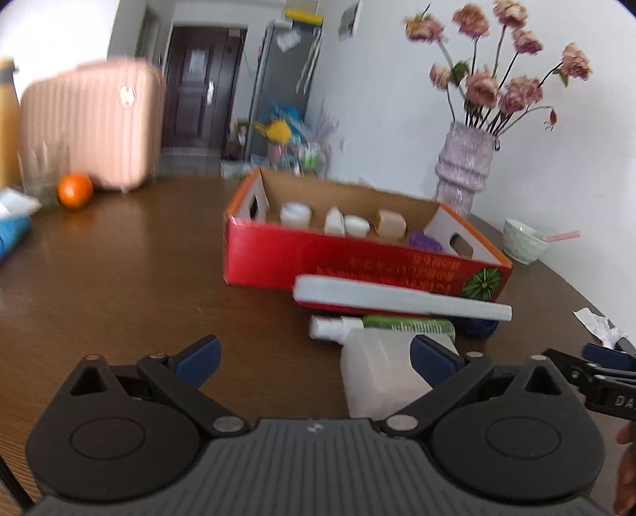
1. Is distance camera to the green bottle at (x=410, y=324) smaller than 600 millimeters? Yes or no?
yes
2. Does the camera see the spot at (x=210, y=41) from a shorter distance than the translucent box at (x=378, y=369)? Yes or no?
no
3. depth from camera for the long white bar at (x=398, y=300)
~247 millimeters
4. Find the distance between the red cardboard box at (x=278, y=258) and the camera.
~275 millimeters
